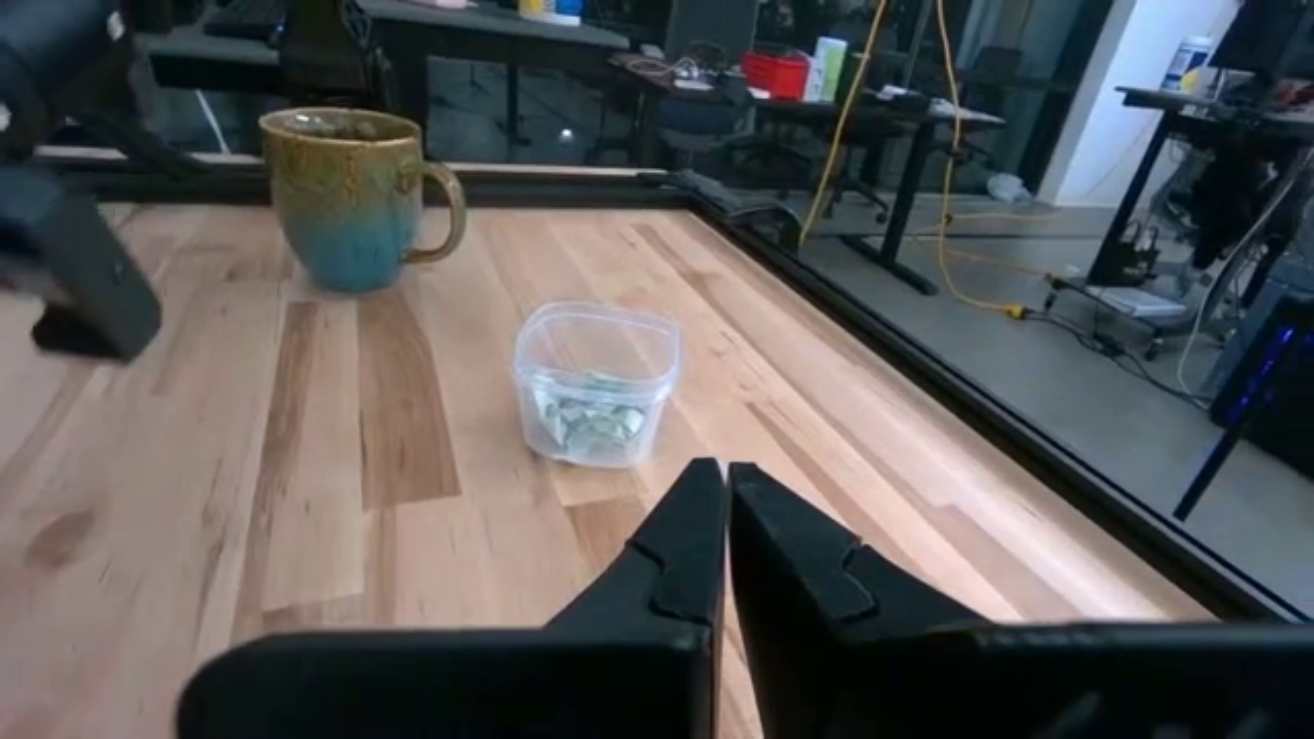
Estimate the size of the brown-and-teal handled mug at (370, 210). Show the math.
Physical span ≈ 13.3 cm
Opposite edges: (352, 108), (384, 286)
Span in the image = √((384 − 352)² + (286 − 108)²) = 181 px
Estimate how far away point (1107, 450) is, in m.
2.10
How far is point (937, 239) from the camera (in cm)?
384.9
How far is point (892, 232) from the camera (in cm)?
329.9
